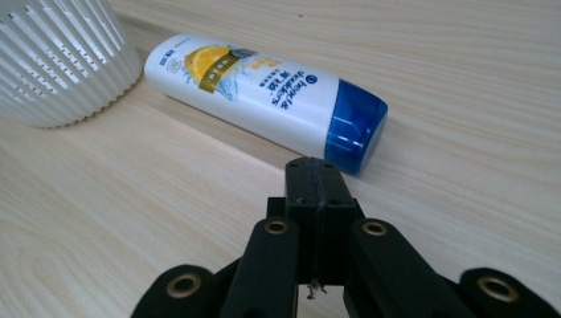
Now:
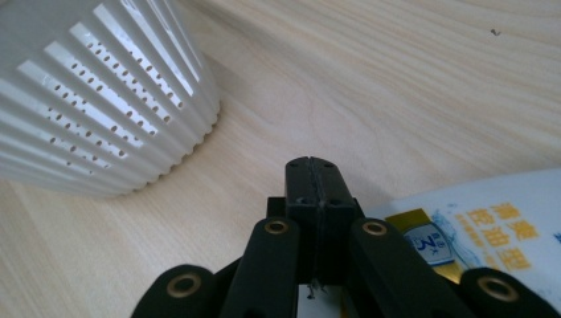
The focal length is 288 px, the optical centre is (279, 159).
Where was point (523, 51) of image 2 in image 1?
[313, 22]
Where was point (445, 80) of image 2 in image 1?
[273, 40]
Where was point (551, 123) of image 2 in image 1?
[322, 51]
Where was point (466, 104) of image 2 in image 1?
[283, 48]
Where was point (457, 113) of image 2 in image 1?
[277, 53]
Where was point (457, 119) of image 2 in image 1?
[277, 56]
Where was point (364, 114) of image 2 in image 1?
hidden
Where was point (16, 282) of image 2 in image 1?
out of view
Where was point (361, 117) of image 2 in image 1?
hidden
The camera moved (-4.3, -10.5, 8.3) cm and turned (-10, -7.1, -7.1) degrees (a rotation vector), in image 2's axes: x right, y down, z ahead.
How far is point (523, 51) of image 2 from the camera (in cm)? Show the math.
Match in image 1: (313, 22)
Lens distortion: small
With the camera's turn undone = (313, 22) rotated by (10, 7.1, 7.1) degrees = (378, -42)
Disparity in x = 378 - 523 = -145 px
Pixels from centre = 378 - 279 = 99 px
Depth = (focal length × move right - pixels from centre × move ahead) / disparity = (288 × (-4.3) - 99 × 8.3) / (-145) = (-1238.4 - 821.7) / (-145) = -2060.1 / (-145) = 14.2 cm
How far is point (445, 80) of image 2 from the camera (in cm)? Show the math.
Match in image 1: (273, 40)
Lens distortion: small
With the camera's turn undone = (273, 40) rotated by (10, 7.1, 7.1) degrees = (330, -23)
Disparity in x = 330 - 445 = -115 px
Pixels from centre = 330 - 279 = 51 px
Depth = (focal length × move right - pixels from centre × move ahead) / disparity = (288 × (-4.3) - 51 × 8.3) / (-115) = (-1238.4 - 423.3) / (-115) = -1661.7 / (-115) = 14.4 cm
